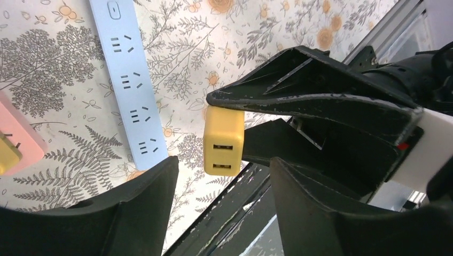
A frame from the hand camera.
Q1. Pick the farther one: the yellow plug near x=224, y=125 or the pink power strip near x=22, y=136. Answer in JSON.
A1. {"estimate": "pink power strip"}

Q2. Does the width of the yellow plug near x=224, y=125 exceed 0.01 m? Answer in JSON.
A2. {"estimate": true}

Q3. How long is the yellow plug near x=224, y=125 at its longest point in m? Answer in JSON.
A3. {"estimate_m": 0.046}

